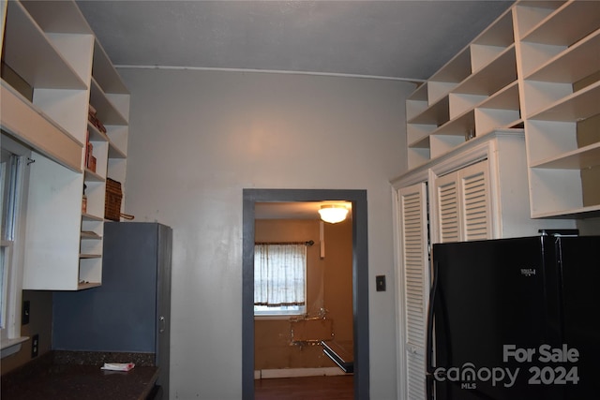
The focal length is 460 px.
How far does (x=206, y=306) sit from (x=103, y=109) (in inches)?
54.9

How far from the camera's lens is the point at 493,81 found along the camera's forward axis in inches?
99.0

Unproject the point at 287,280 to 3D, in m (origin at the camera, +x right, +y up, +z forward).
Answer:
(-0.20, -1.26, 7.22)

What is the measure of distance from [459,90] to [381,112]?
2.53ft

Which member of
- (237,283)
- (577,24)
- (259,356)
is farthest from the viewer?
(259,356)

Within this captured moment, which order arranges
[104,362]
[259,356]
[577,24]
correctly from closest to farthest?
1. [577,24]
2. [104,362]
3. [259,356]

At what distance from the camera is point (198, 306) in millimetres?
3035

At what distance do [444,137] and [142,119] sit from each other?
2.03 metres

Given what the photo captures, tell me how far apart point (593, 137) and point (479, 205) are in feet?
1.80

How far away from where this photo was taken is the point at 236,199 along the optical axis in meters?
3.15

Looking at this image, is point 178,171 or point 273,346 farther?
point 273,346

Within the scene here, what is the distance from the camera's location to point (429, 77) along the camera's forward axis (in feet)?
10.9

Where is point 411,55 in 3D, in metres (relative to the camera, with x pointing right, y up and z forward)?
(0.71, 0.93, 2.97)

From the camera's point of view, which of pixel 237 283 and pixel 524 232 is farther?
pixel 237 283

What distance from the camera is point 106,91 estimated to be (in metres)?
3.06

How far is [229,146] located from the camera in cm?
319

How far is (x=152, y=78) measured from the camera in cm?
319

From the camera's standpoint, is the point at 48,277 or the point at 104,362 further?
the point at 104,362

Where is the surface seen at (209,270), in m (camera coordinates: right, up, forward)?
(-0.60, -0.47, 3.07)

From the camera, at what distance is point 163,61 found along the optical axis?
3072 millimetres

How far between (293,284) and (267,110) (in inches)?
175

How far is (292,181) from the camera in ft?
10.5

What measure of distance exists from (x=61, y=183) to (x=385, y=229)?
2080mm
